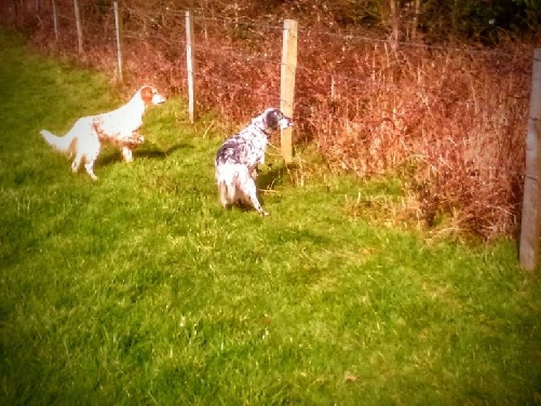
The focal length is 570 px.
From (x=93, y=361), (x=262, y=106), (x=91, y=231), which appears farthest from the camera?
(x=262, y=106)

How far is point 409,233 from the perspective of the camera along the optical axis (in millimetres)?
5346

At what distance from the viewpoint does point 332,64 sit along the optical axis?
8.31 meters

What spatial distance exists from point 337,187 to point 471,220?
5.43 feet

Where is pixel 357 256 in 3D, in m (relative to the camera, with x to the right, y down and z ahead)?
(0.77, 0.47, 5.06)

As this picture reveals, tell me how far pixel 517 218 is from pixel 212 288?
9.33ft

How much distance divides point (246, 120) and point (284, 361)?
5457 millimetres

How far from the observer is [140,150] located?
8017mm

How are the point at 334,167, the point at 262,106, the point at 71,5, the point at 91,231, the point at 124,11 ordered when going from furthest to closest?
the point at 71,5 → the point at 124,11 → the point at 262,106 → the point at 334,167 → the point at 91,231

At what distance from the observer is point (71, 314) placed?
413 centimetres

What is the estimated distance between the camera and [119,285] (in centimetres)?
452

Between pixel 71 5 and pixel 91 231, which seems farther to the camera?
pixel 71 5

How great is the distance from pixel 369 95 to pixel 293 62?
3.77 feet

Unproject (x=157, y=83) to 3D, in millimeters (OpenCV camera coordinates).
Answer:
(-2125, -2237, 10721)

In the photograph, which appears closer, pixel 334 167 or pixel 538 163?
pixel 538 163

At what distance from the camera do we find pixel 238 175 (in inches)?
227

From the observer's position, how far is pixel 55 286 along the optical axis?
4482 mm

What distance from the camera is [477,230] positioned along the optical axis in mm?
5240

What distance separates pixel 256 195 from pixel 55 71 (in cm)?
954

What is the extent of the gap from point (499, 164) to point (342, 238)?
164cm

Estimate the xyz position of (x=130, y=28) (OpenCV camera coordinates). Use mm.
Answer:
(-3429, -4261, 13972)

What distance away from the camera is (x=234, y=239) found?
5.36 meters

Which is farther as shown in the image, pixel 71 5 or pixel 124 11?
pixel 71 5
